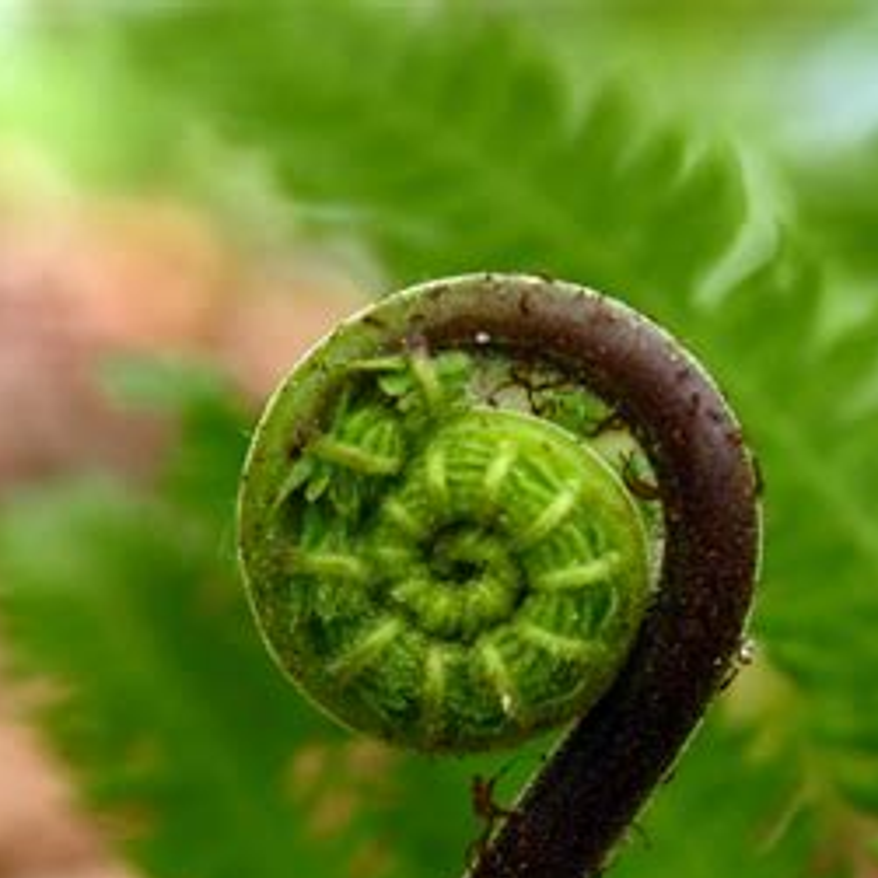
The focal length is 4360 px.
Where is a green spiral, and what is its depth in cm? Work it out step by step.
Pixel: (442, 536)
Endpoints: (334, 334), (547, 729)
Span in the image = √((547 − 334)² + (729 − 334)²) = 449 px
Real span ≈ 2.8 cm
Distance = focal length × real span ÷ span in the image = 4360 × 2.8 ÷ 449 = 27.2 cm
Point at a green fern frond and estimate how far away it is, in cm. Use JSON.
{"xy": [222, 746], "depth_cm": 38.0}
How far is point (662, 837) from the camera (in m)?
0.353
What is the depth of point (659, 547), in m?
0.275
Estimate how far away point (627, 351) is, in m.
0.271
